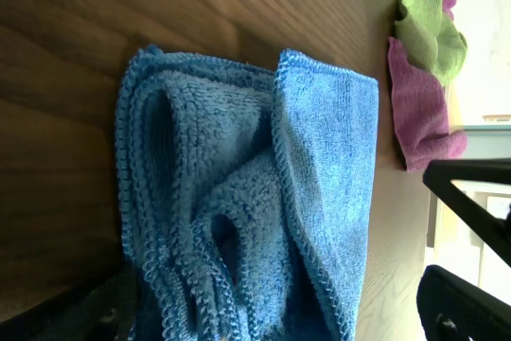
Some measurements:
* **sideways move to the blue cloth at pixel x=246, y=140:** 0.9 cm left
* **jaw tips to the blue cloth forward along the gripper's pointing direction:** 3.2 cm
* **wrist-cam vertical offset from the gripper's centerline to the blue cloth:** 3.4 cm up
